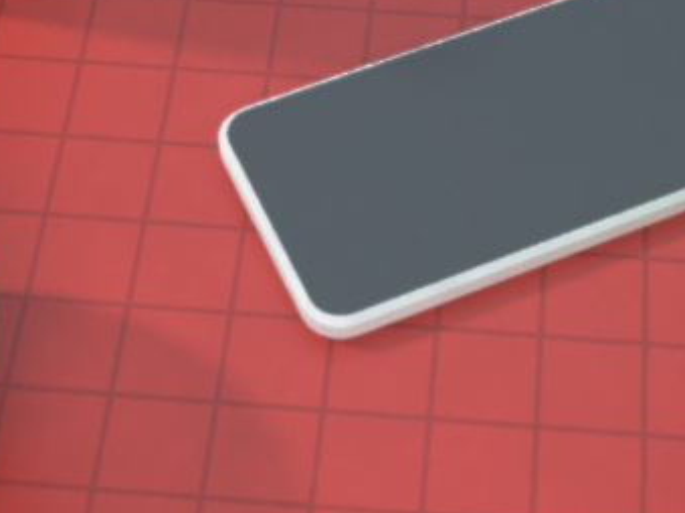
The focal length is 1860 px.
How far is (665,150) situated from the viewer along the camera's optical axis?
0.461 meters

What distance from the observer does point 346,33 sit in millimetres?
495

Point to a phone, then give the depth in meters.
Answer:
[522,142], 0.463 meters

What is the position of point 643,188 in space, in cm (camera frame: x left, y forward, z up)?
(-7.4, 45.4, 1.7)

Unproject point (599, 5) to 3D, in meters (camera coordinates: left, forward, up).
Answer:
(-0.068, 0.488, 0.066)

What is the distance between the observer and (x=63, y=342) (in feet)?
1.448

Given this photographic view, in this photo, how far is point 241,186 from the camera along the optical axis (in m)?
0.458

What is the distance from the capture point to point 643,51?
1.572 ft

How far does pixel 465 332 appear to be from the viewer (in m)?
0.441

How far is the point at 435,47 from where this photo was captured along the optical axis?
0.481 metres

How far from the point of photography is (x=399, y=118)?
46.8 cm
